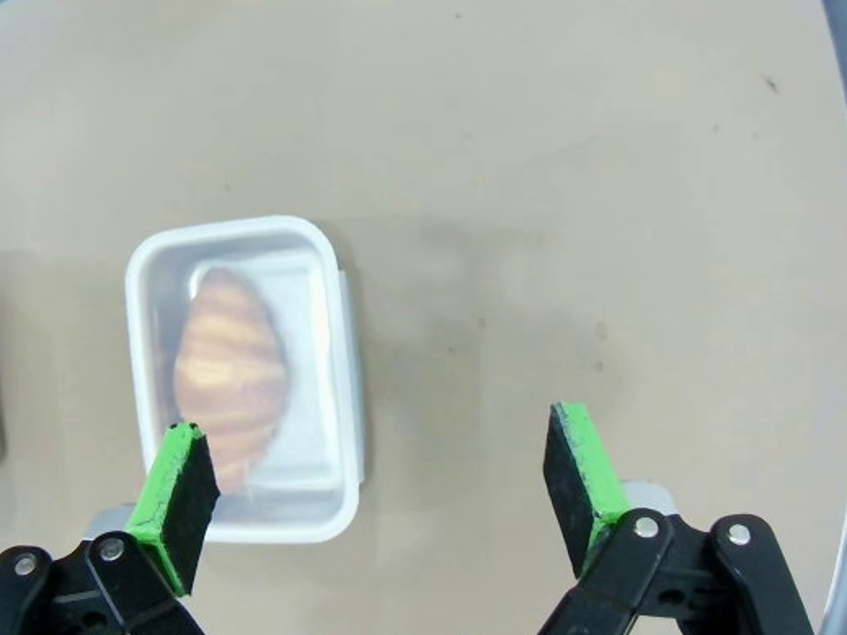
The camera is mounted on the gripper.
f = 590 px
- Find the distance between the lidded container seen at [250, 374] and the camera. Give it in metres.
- 0.363 metres.
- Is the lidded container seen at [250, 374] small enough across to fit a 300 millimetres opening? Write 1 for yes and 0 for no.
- 1
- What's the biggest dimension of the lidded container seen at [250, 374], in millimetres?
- 205 millimetres.
